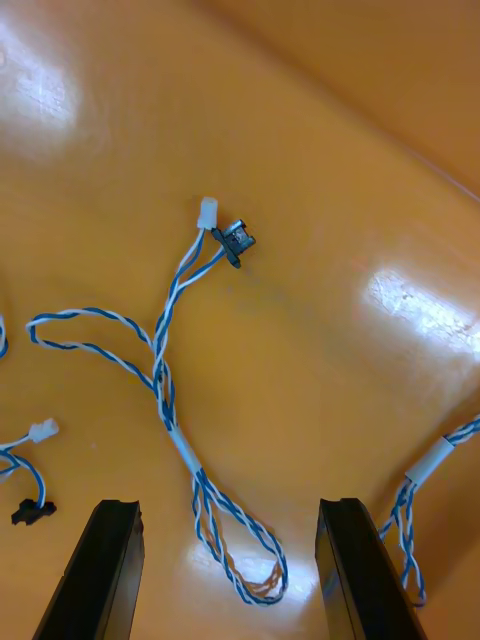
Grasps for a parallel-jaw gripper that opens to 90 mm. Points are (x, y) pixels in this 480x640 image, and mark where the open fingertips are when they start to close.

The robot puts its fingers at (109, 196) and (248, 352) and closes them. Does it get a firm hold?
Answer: No

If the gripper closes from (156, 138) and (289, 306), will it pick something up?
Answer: Yes

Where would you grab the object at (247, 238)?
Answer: [[160, 161], [274, 298]]

